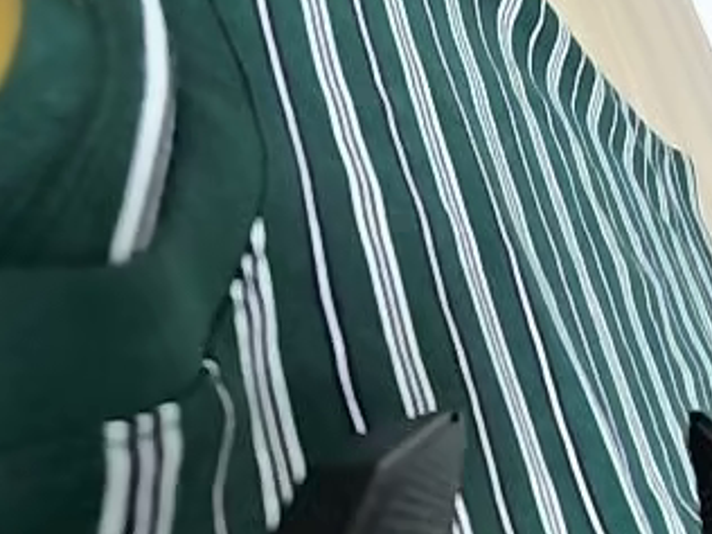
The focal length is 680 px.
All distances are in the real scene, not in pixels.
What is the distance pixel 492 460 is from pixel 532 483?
1.7 centimetres

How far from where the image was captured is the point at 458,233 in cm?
21.8

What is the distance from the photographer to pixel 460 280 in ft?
0.676

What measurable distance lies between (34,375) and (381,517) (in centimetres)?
6.5

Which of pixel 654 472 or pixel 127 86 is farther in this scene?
pixel 654 472

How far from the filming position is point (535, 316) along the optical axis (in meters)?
0.225

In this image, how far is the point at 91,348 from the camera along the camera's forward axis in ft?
0.391

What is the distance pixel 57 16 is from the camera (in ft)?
0.470

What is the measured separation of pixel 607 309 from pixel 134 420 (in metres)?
0.204

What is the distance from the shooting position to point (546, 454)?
0.193 m

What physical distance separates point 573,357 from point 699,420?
15.1cm

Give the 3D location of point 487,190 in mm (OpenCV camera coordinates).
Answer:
(46, -27, 245)

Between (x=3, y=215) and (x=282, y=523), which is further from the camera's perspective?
(x=3, y=215)

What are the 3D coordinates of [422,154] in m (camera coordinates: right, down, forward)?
(0.021, -0.035, 0.226)

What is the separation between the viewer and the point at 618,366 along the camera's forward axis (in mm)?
253

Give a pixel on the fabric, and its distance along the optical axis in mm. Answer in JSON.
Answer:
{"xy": [118, 384], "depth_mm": 121}

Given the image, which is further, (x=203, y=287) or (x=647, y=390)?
(x=647, y=390)

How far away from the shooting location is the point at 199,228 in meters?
0.153
